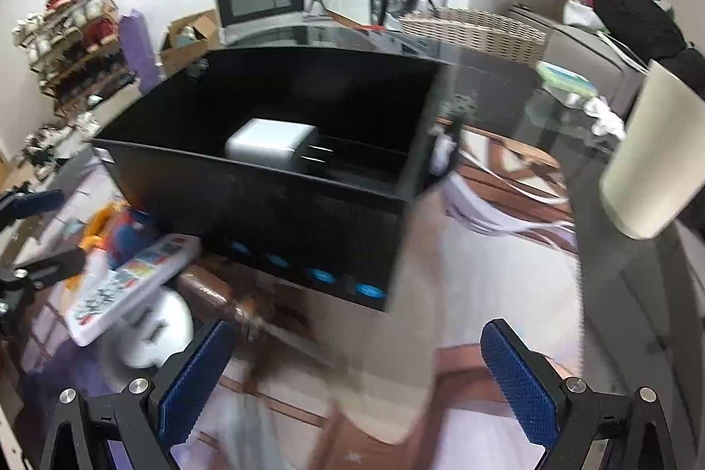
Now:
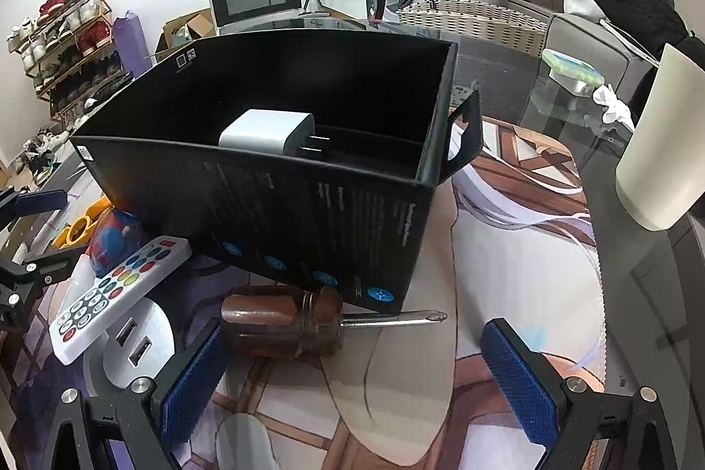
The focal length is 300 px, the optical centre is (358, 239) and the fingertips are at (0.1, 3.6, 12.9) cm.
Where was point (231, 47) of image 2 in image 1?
[239, 62]
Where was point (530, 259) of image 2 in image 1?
[511, 263]
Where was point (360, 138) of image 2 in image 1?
[356, 149]
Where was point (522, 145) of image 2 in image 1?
[510, 157]
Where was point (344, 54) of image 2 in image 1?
[344, 73]
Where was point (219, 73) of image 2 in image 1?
[227, 86]
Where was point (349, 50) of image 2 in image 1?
[348, 69]
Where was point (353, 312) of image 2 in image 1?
[347, 307]
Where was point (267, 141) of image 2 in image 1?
[271, 151]
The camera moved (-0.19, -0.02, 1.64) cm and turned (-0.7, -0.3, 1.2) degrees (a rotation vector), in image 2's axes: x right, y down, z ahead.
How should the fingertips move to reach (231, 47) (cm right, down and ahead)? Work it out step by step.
Match in image 1: (239, 62)
Lens distortion: too large to triangulate
Depth by eye ≈ 15.6 cm
Right of the camera ≈ -8.5 cm
Down from the camera ≈ -12.8 cm
From the fingertips = (right, down, depth) - fingertips = (-8.5, -12.8, 15.6) - (0.1, 3.6, 12.9) = (-8.6, -16.4, 2.7) cm
Would the fingertips close on that exact spot? no
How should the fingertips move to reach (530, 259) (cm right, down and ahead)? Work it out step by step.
Match in image 1: (511, 263)
Lens distortion: too large to triangulate
Depth by eye ≈ 13.6 cm
Right of the camera ≈ 8.8 cm
Down from the camera ≈ 1.0 cm
From the fingertips = (right, down, depth) - fingertips = (8.8, 1.0, 13.6) - (0.1, 3.6, 12.9) = (8.7, -2.6, 0.7) cm
Would the fingertips close on that exact spot? no
